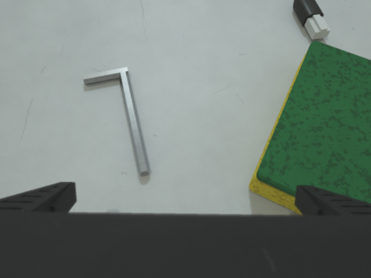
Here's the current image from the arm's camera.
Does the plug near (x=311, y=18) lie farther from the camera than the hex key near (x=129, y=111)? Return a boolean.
True

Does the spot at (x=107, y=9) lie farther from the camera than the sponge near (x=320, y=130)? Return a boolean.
True

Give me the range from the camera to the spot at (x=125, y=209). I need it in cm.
Looks like 16.3 centimeters.

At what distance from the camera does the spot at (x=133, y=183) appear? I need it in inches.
6.7 inches, roughly.

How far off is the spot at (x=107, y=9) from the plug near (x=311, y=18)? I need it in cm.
Approximately 15.4 centimeters.

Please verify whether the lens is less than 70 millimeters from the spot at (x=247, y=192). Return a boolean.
False

